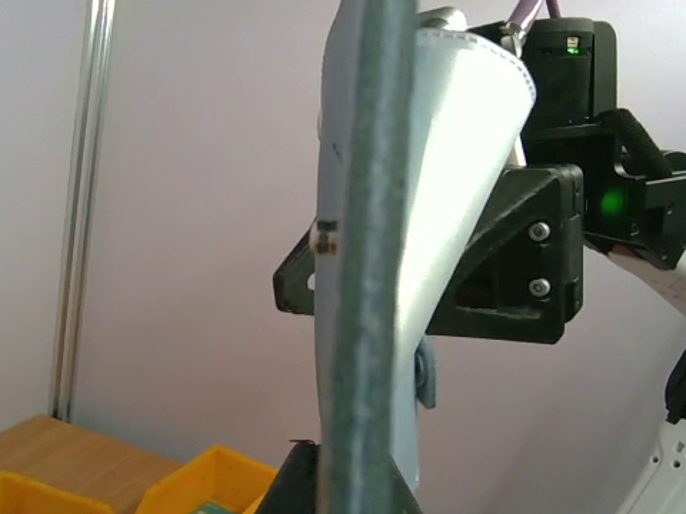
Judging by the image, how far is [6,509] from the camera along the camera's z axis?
0.60 metres

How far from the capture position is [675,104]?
2.201 ft

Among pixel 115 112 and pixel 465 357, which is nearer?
pixel 465 357

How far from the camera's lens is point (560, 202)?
202mm

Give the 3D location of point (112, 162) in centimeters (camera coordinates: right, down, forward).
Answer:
(-35.5, -14.6, 85.7)

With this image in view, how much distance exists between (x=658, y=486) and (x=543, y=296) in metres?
0.34

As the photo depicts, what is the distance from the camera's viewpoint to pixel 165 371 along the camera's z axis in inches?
34.50

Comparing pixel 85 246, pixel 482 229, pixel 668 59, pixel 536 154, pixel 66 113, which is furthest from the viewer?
pixel 85 246

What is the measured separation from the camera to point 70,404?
3.044 ft

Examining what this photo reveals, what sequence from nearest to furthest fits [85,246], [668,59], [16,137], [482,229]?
[482,229] < [668,59] < [16,137] < [85,246]

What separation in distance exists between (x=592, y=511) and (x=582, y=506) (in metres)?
0.01

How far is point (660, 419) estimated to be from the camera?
0.72 meters

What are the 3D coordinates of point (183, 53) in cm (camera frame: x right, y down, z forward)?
(-23.0, -29.4, 81.0)

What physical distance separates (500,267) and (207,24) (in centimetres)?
72.1

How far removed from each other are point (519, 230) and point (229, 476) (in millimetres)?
669

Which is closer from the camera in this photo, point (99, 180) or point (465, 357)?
point (465, 357)

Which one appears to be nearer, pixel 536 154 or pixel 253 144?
pixel 536 154

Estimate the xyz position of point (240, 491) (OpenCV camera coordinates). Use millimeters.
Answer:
(-138, 318, 742)

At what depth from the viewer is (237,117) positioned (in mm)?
803

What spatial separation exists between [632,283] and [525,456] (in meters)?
0.27

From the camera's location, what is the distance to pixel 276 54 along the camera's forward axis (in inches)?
30.65

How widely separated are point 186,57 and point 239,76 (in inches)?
3.44

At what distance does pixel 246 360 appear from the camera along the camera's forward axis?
2.761 ft
